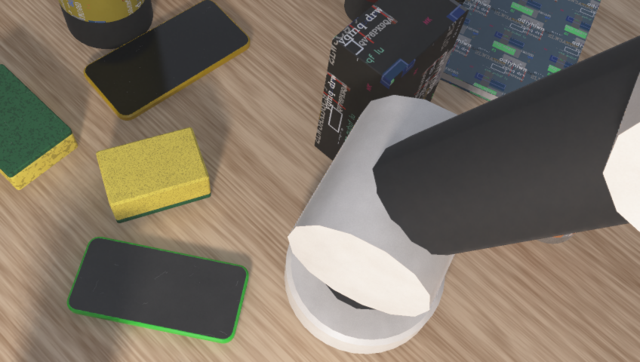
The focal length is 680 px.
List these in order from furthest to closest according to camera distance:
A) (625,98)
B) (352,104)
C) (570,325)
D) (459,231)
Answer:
(570,325), (352,104), (459,231), (625,98)

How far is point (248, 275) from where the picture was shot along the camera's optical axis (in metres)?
0.583

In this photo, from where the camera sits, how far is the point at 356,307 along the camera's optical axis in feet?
1.787

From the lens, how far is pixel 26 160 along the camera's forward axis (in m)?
0.586

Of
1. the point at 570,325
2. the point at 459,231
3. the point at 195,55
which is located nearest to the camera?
the point at 459,231

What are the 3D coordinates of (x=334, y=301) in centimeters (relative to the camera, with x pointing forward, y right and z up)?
(54.9, 1.2, -9.7)

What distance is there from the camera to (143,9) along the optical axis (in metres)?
0.672

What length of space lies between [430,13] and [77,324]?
380 millimetres

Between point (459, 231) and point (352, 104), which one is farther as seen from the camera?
point (352, 104)

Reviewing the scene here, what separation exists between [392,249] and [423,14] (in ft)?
0.722

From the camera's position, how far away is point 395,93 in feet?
1.734

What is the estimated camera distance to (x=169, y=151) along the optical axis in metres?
0.594

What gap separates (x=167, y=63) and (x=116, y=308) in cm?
25.1

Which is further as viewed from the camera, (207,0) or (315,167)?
(207,0)

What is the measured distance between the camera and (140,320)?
55.3 cm

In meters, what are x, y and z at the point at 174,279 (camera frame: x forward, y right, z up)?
(0.572, -0.123, -0.083)

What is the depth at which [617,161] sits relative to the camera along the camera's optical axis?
0.242 metres

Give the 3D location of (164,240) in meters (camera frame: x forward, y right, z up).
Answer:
(0.596, -0.136, -0.052)

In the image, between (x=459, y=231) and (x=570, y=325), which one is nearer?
(x=459, y=231)

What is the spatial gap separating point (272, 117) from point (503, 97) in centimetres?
35.3

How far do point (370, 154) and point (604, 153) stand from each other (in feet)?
0.583

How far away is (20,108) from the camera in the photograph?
0.609 m

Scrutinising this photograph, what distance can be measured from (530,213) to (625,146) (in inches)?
3.67
